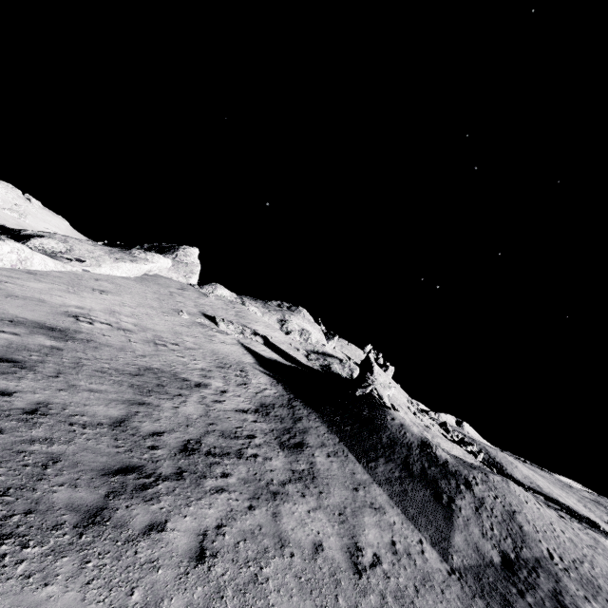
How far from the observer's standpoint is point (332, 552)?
7.80m

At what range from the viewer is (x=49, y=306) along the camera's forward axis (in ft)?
50.2

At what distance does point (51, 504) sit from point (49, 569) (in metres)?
1.41

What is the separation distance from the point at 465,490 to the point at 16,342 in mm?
19443

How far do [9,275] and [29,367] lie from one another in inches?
408

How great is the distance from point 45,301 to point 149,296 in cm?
1019

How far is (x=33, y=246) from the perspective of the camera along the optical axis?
23188 mm

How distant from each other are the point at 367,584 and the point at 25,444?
8.42 m

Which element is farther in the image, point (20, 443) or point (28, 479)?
point (20, 443)

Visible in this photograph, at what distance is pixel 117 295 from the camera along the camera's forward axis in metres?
21.9

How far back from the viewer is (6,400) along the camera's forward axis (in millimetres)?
7855

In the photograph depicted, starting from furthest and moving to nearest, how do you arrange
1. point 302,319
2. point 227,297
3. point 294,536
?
point 302,319
point 227,297
point 294,536

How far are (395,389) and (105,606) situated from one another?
59497mm

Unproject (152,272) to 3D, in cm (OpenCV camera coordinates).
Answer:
(-1738, -365, 3488)

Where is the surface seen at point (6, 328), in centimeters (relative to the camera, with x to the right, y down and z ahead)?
(-1118, 91, 1141)

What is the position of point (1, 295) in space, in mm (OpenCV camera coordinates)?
(-13794, -368, 13859)

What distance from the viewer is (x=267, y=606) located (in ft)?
17.8

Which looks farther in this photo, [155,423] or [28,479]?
[155,423]

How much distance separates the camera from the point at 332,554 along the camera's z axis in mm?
7723

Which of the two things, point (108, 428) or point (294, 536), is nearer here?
point (294, 536)

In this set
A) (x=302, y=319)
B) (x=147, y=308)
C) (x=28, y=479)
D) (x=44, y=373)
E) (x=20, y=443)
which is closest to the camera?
(x=28, y=479)

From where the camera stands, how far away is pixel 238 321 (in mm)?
34438

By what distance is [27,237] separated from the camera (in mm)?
23828
